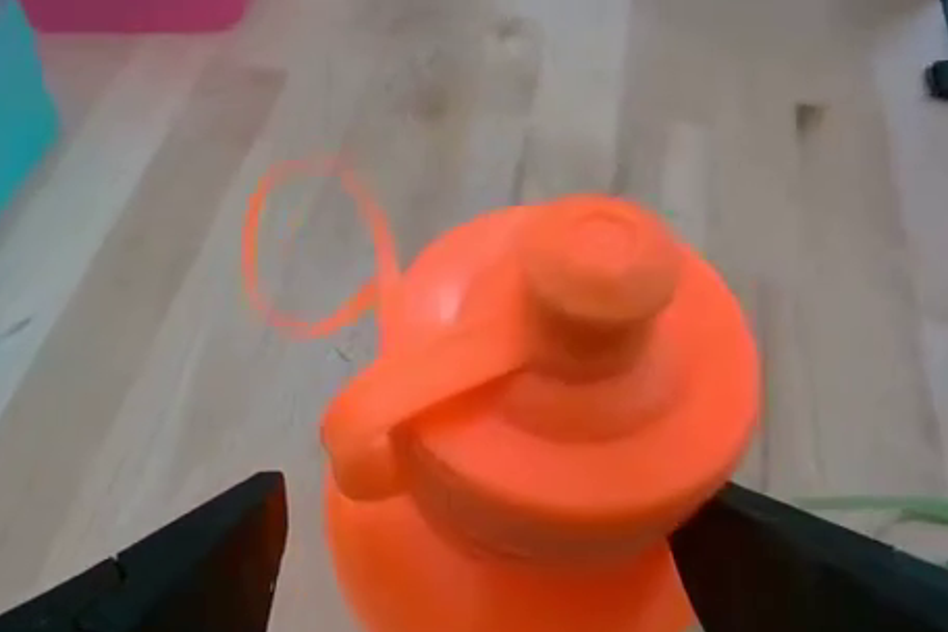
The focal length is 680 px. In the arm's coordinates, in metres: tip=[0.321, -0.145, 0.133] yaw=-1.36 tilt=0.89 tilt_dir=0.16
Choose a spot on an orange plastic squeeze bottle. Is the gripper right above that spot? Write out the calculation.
Orange plastic squeeze bottle: pixel (539, 429)
Going straight down, the gripper lands at: (475, 492)
Gap right in the picture ≈ 0.003 m
Gap up in the picture ≈ -0.004 m
Picture right, in the arm's axes = (cos(yaw), sin(yaw)) = (cos(-1.36), sin(-1.36)) = (0.209, -0.978)
Picture up, in the arm's axes = (-sin(yaw), cos(yaw)) = (0.978, 0.209)
Move = gap right × picture right + gap up × picture up = 0.003 × (0.209, -0.978) + (-0.004) × (0.978, 0.209) = (-0.003, -0.004) m
New position = tip + move = (0.321, -0.145) + (-0.003, -0.004) = (0.318, -0.149) m
Distance to move = √((-0.003)² + (-0.004)²) = 0.005 m
Lined up (within 0.02 m)? 0.005 < 0.02, so yes
